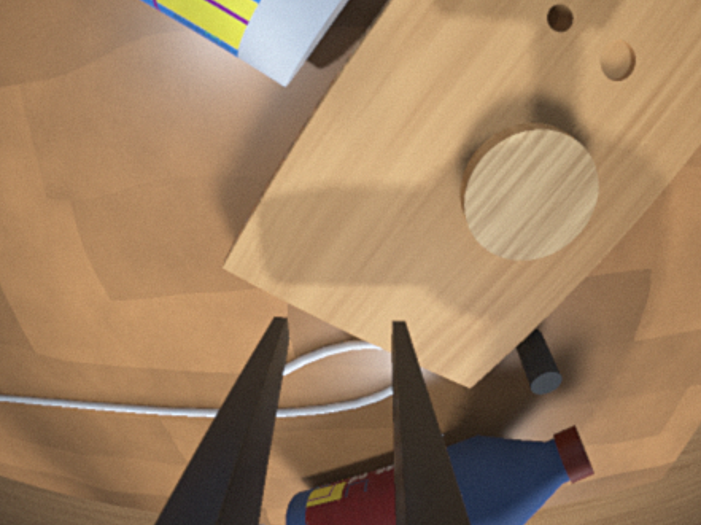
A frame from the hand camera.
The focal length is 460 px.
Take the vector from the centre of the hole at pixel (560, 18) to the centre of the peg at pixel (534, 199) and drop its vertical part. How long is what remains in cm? 5.7 centimetres.
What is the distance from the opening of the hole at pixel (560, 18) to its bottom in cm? 1.2 centimetres.
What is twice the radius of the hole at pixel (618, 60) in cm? 1.4 centimetres.
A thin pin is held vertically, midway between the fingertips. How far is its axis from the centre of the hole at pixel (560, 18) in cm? 10.5 centimetres.
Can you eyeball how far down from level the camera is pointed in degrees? 57°.
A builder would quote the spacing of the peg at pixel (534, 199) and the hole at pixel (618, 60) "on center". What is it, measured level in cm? 5.3 centimetres.
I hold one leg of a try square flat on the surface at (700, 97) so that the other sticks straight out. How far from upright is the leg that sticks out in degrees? 0°.
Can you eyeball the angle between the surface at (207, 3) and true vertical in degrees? 58°.
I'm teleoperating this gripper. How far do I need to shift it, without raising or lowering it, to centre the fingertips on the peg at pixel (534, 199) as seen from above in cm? 6.6 centimetres.
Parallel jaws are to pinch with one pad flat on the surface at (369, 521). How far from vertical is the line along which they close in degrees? 65°.
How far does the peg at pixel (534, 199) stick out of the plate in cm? 0.7 centimetres.
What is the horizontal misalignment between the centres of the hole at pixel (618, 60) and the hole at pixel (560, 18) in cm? 2.5 centimetres.
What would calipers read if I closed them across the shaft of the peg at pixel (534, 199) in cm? 4.7 centimetres.
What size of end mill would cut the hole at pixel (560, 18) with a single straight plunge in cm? 0.9 centimetres.
